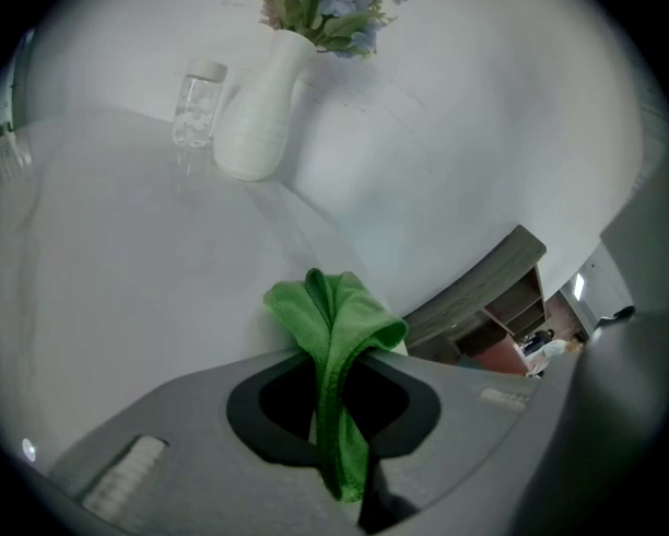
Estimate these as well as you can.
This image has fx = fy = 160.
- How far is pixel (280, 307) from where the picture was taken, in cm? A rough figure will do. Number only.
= 10
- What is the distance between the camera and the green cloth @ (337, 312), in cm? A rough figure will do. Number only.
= 11
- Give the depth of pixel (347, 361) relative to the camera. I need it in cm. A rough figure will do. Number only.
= 8
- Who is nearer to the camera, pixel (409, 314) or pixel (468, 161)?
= pixel (468, 161)
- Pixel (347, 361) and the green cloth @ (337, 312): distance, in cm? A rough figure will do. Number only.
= 3
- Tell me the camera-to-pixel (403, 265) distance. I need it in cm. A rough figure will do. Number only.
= 49
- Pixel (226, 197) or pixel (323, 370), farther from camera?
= pixel (226, 197)
